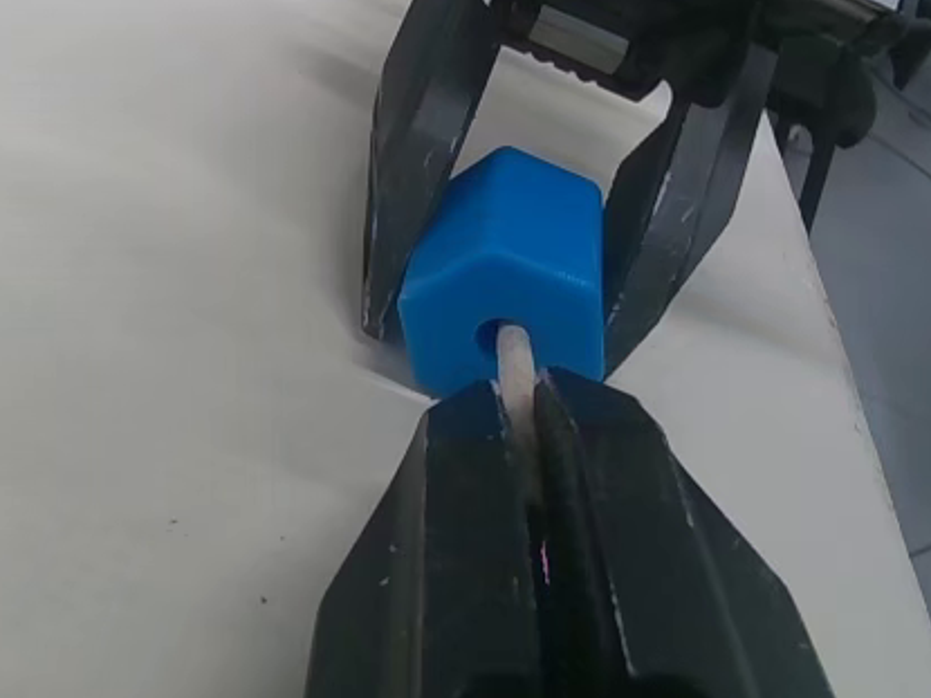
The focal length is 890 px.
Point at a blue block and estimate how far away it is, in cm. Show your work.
Location: (510, 252)
Endpoints: (406, 272), (599, 269)
Size in the image = sqrt((599 - 406)^2 + (272 - 269)^2) = 193 px
Actual size ≈ 2.8 cm
Depth = focal length * actual size / size in the image = 890 * 2.8 / 193 = 12.9 cm
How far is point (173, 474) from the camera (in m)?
0.116
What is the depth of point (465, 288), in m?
0.125
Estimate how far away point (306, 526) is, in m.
0.117
